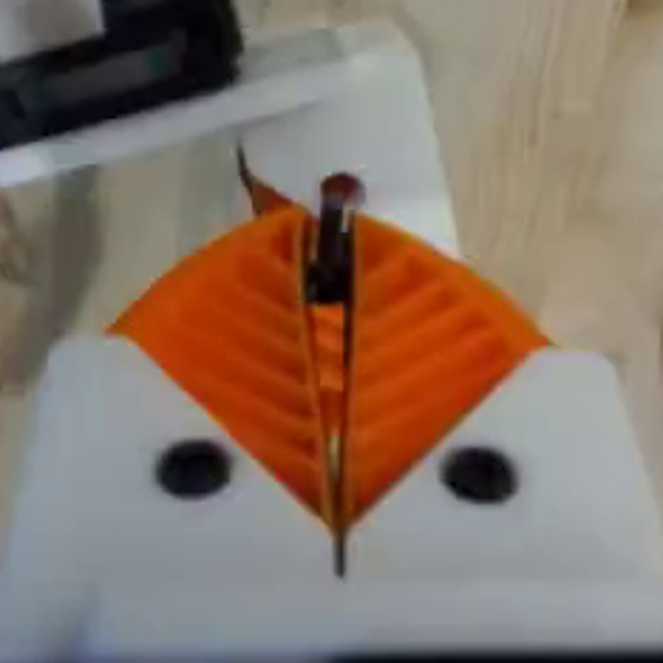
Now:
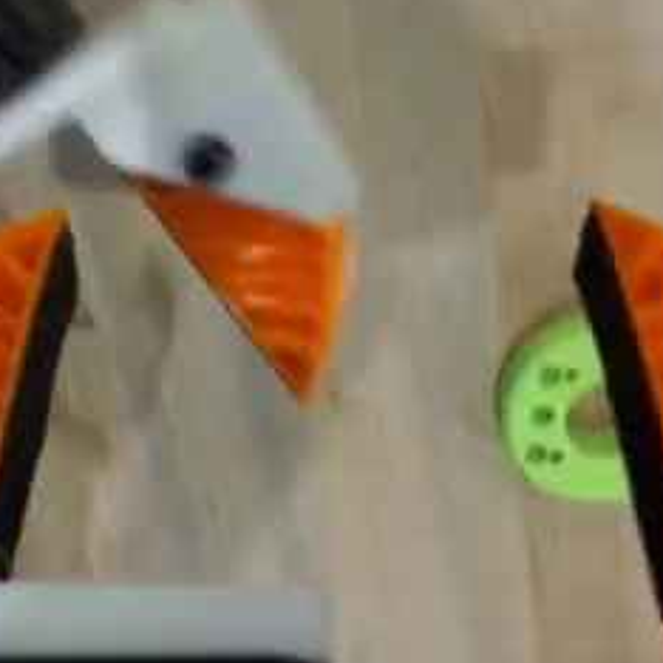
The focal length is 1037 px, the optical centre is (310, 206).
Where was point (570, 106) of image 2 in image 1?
[540, 202]
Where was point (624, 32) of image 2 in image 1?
[608, 149]
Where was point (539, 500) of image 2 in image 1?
hidden
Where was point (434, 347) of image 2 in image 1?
hidden
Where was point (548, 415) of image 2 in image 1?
hidden
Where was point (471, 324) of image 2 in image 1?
hidden
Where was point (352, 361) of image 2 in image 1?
hidden
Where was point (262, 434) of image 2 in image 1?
hidden
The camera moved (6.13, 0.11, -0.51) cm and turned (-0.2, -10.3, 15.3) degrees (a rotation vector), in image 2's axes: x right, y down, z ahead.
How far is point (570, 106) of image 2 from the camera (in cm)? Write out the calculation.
In image 1: (540, 202)
Lens distortion: small
With the camera's turn undone = (540, 202) rotated by (0.2, 10.3, -15.3) degrees = (733, 108)
Disparity in x = 733 - 570 = 163 px
Pixels from centre = 733 - 310 = 423 px
Depth = (focal length * move right - pixels from centre * move ahead) / disparity = (1037 * 6.13 - 423 * (-0.51)) / 163 = (6356.81 - (-215.73)) / 163 = 6572.54 / 163 = 40.3 cm
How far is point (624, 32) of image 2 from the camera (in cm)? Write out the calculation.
In image 1: (608, 149)
Lens distortion: small
With the camera's turn undone = (608, 149) rotated by (0.2, 10.3, -15.3) degrees = (792, 33)
Disparity in x = 792 - 624 = 168 px
Pixels from centre = 792 - 310 = 482 px
Depth = (focal length * move right - pixels from centre * move ahead) / disparity = (1037 * 6.13 - 482 * (-0.51)) / 168 = (6356.81 - (-245.82)) / 168 = 6602.63 / 168 = 39.3 cm
